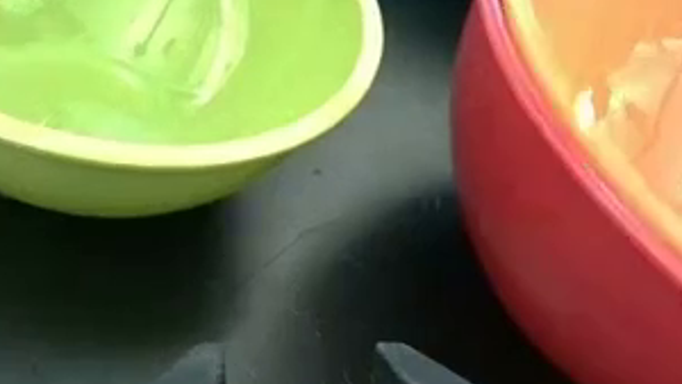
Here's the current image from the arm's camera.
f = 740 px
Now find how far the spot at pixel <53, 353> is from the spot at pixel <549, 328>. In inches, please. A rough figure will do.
About 6 in.
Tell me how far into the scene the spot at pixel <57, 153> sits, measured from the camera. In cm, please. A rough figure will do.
I'd say 19 cm.
